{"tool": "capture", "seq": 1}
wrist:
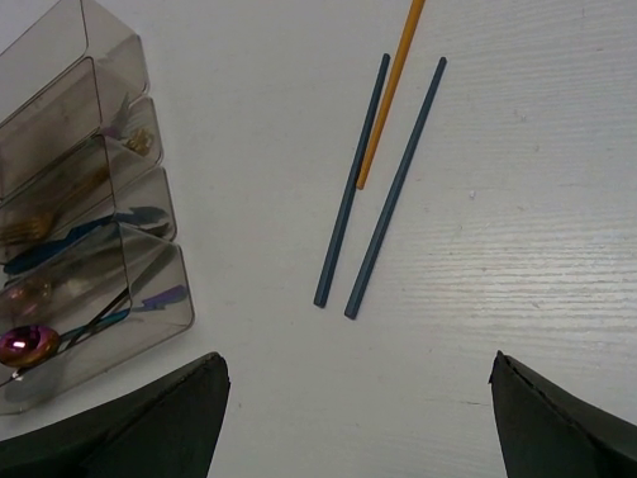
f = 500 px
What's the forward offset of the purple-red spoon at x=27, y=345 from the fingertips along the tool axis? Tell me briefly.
17.0 cm forward.

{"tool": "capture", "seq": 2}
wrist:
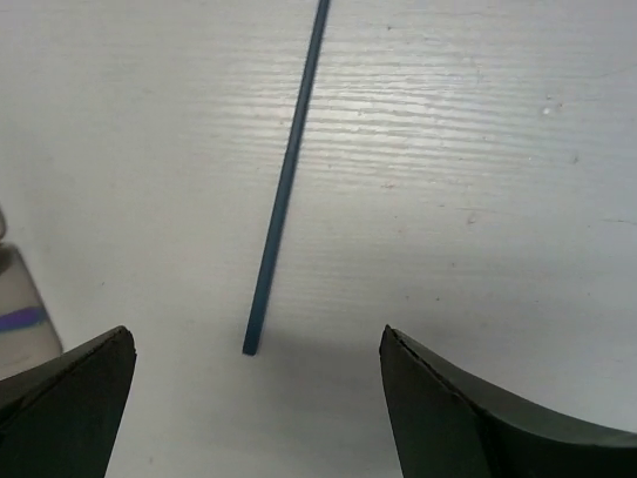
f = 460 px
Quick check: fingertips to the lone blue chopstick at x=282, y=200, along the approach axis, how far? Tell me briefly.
Approximately 9.3 cm.

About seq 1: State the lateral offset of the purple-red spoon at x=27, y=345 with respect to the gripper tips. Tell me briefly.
31.2 cm to the left, roughly.

